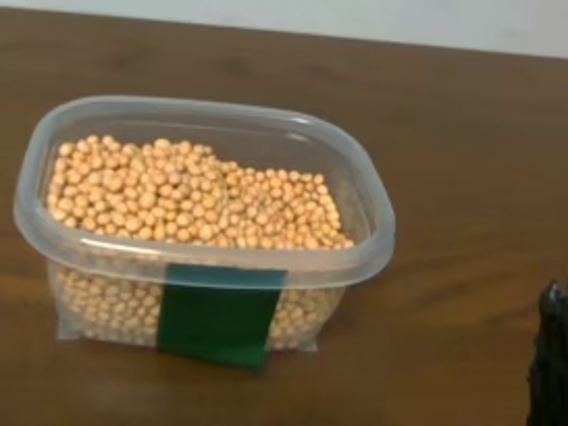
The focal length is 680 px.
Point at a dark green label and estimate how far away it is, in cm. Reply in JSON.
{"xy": [217, 318], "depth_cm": 27.4}
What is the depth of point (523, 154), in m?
0.481
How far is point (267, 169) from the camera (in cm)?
33.8
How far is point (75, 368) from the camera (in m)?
0.286
